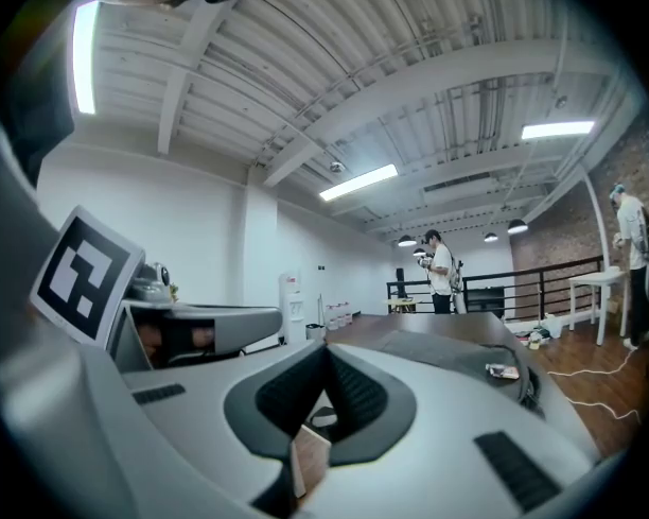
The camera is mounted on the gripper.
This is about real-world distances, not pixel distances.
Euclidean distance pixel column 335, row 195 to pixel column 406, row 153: 1.38 m
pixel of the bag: column 453, row 356
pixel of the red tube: not in the image
